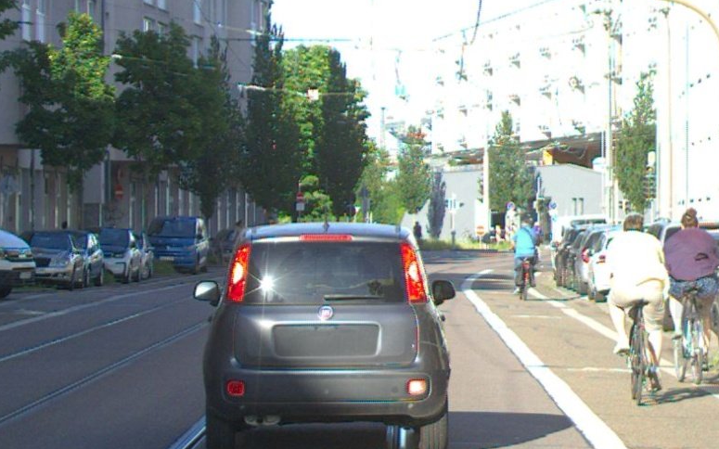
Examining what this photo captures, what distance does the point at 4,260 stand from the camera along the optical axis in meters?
63.1

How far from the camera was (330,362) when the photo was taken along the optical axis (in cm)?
2001

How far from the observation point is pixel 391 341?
20237 mm

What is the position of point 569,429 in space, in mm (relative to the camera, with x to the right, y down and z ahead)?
(1543, 1495, 23372)

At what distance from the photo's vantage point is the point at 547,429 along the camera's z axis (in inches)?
919

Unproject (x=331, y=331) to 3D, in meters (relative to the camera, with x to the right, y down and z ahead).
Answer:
(-0.18, 0.67, 19.95)

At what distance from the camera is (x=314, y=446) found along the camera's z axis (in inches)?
832

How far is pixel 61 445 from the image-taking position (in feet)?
69.1

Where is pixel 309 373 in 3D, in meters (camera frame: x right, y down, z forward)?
(-0.31, 0.92, 19.88)

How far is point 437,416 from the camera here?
20.5 meters

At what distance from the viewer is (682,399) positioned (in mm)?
27527

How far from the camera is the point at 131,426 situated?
76.0 ft
